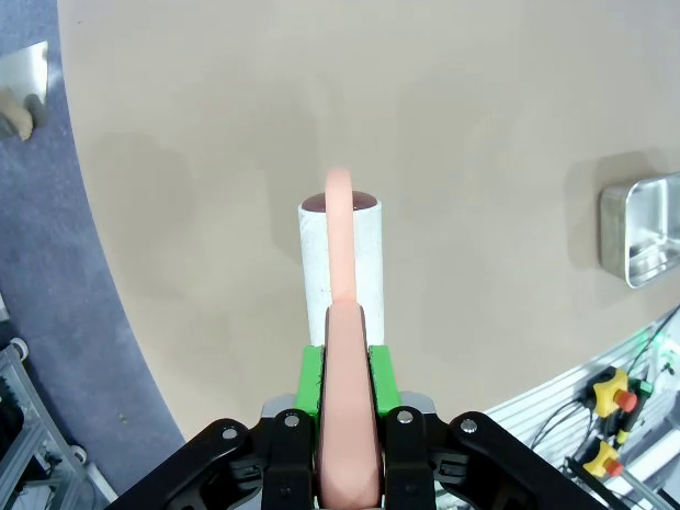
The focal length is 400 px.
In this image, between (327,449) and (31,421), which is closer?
(327,449)

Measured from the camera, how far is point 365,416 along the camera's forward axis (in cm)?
10.5

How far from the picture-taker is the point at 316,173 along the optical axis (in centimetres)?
33.6

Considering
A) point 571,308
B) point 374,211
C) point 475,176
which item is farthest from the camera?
point 571,308

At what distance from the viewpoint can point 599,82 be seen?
379mm

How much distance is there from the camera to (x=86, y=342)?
3.543 feet

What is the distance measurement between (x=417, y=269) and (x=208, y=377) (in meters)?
0.23

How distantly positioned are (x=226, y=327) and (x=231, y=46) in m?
0.25

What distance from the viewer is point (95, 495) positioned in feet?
3.80

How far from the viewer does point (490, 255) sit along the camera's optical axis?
1.283 ft

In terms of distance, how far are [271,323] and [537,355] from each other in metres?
0.32

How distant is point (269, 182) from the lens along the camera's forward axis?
12.96 inches

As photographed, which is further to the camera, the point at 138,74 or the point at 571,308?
the point at 571,308

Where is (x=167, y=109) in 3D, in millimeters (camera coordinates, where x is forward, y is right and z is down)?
(297, -144, -122)

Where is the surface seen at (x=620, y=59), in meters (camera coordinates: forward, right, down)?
(0.379, 0.361, -0.255)

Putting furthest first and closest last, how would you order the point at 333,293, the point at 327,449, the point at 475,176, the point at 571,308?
the point at 571,308 > the point at 475,176 > the point at 333,293 > the point at 327,449

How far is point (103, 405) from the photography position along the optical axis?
3.723 feet

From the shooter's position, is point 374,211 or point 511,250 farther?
point 511,250

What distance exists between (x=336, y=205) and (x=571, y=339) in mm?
444

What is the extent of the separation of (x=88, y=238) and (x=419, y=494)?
1216 mm

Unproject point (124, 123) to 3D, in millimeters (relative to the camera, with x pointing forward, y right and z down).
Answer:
(290, -182, -112)

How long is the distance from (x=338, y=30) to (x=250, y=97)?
9.8 cm

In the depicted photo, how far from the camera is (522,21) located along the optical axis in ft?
1.12
